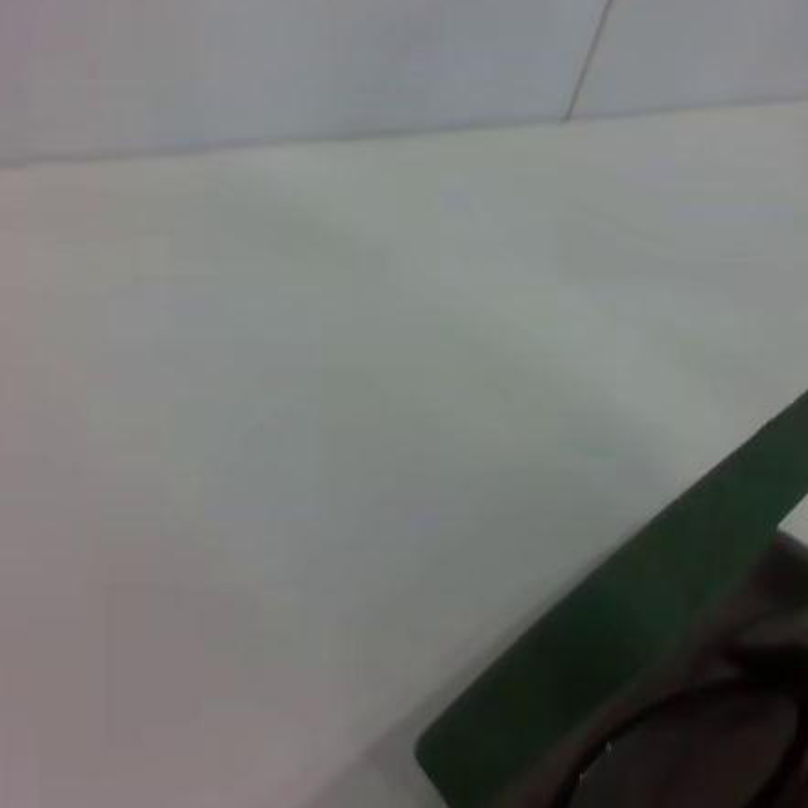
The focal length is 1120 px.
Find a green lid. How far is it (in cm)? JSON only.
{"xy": [691, 556], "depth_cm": 19.8}
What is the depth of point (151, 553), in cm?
27.6
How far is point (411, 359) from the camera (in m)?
0.387
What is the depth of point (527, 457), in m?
0.355
